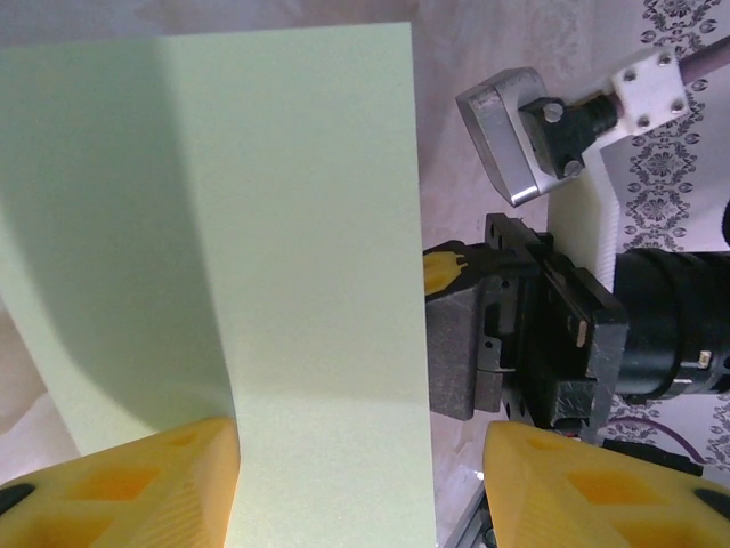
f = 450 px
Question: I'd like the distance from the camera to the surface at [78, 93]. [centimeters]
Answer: 7.4 cm

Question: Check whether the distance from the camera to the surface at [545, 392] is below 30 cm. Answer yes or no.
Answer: yes

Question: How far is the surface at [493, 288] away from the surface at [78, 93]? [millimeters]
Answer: 129 mm

